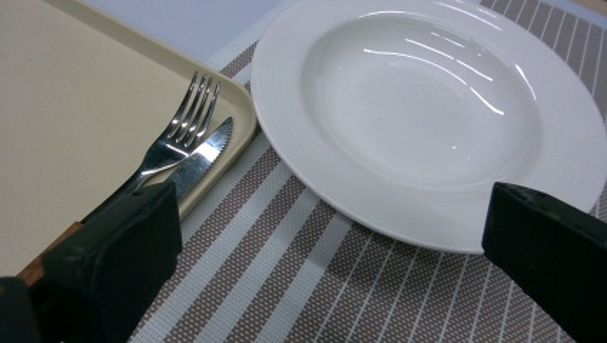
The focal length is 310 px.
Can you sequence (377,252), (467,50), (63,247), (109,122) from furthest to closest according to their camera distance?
(467,50) > (109,122) > (377,252) > (63,247)

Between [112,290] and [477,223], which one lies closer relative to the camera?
[112,290]

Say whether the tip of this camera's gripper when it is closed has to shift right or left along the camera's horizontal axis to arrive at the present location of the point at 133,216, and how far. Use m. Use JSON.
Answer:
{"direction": "left", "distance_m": 0.045}

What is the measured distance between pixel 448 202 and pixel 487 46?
13.8 cm

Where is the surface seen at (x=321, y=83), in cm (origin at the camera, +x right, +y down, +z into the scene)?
(1.3, -5.9, 20.8)

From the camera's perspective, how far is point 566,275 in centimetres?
6.8

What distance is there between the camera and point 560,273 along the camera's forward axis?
0.069m

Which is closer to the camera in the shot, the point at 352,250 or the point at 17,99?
the point at 352,250

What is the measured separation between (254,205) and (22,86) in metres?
0.172

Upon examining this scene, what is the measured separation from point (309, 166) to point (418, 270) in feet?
0.262

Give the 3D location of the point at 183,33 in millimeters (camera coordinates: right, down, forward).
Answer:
(-93, -109, 243)

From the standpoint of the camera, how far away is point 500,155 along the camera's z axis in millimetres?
188

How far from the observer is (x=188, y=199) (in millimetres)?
164

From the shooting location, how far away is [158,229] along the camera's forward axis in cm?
7.3

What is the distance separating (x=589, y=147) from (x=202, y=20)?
27.8cm

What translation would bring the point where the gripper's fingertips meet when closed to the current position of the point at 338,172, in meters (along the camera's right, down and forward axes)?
(0.009, -0.008, 0.043)

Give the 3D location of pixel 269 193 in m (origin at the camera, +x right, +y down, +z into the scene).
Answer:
(-0.018, 0.012, 0.178)

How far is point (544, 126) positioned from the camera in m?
0.187

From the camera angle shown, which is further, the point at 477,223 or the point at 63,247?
the point at 477,223

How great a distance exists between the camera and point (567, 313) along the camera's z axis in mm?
68

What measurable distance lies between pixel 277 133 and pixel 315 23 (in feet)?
0.335

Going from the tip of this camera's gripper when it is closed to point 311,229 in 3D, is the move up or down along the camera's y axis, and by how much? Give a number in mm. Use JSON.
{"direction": "down", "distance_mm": 23}

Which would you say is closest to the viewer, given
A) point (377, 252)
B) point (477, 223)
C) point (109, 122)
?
point (477, 223)

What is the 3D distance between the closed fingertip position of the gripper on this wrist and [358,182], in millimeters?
47

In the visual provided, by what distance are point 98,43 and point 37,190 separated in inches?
4.70

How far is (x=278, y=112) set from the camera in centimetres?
16.7

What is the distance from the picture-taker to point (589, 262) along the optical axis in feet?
0.207
